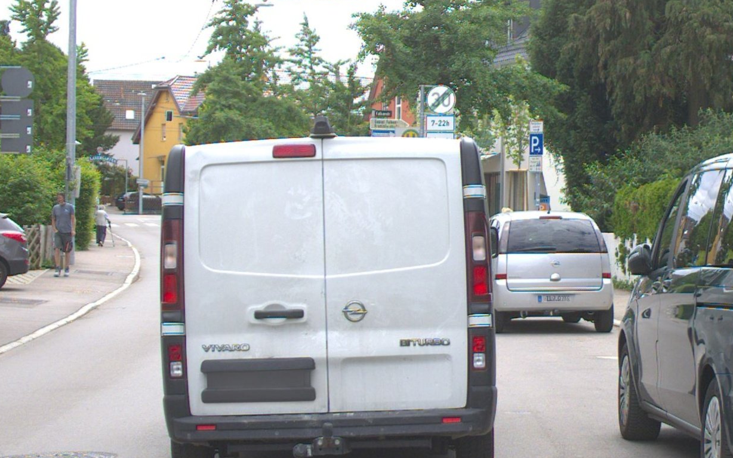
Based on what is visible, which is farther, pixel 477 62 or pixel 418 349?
pixel 477 62

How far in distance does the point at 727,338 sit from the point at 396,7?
34.2 metres

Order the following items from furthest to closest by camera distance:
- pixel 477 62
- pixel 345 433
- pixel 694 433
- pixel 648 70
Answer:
pixel 648 70 > pixel 477 62 > pixel 694 433 > pixel 345 433

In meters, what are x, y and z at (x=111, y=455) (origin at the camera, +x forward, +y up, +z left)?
(13.21, -1.45, 1.64)

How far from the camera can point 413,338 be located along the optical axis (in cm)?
1073

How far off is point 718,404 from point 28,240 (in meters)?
32.9

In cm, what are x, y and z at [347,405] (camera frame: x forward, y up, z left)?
(1068, -91, 10)

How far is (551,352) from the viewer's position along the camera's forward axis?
22639 millimetres

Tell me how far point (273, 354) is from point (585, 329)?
1733 centimetres

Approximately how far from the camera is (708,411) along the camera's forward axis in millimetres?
10979

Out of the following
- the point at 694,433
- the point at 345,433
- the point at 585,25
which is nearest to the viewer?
the point at 345,433

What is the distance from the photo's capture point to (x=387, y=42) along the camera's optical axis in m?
42.0

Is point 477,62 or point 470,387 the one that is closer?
point 470,387

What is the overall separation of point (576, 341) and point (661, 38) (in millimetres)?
21104

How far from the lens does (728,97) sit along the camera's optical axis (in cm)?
4797

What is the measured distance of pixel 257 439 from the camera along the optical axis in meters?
10.6

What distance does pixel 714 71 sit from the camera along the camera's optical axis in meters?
46.0

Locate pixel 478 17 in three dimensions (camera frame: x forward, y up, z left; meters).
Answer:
(42.15, 4.34, -2.30)

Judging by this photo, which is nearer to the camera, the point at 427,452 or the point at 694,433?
the point at 427,452

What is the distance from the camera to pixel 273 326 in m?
10.7

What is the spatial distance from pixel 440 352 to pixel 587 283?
52.4 feet

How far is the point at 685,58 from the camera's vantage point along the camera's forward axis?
44.0 meters

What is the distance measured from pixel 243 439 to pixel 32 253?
32513mm
